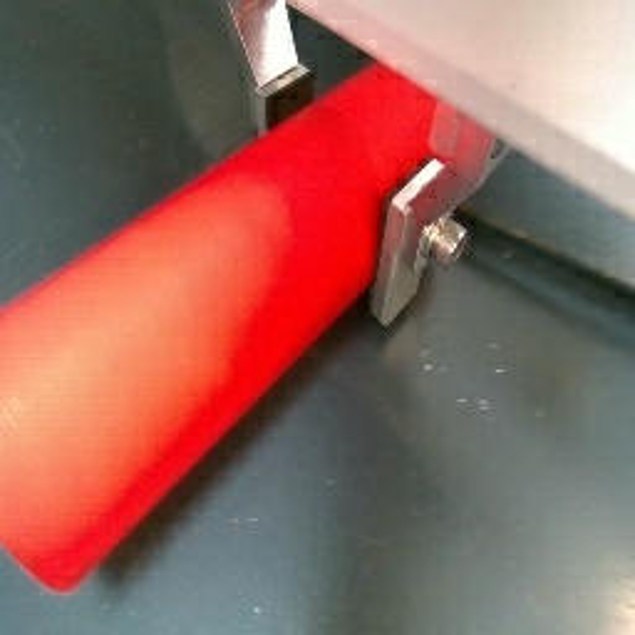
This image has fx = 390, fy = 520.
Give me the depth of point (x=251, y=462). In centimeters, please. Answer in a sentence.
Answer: From the viewpoint of this photo, point (x=251, y=462) is 11.8 cm away.
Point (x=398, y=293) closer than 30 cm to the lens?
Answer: Yep.
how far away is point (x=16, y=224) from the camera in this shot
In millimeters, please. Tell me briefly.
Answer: Point (x=16, y=224) lies at roughly 132 mm from the camera.
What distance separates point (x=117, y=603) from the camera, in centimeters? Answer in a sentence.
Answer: Relative to the camera, point (x=117, y=603) sits at a depth of 10.0 cm.
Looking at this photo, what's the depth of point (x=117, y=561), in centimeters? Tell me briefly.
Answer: From the lens, point (x=117, y=561) is about 10.5 cm away.
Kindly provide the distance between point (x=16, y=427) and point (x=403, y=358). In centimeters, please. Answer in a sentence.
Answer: Taking depth into account, point (x=16, y=427) and point (x=403, y=358) are 10.9 cm apart.
